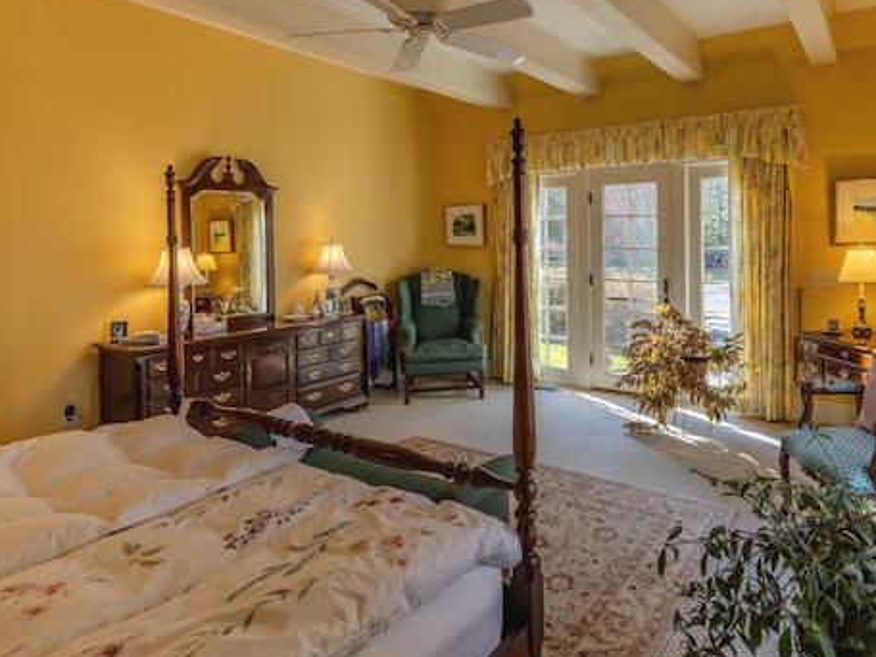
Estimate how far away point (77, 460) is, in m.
2.215
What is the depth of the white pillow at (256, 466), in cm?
224.6
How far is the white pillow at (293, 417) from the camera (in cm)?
272.3
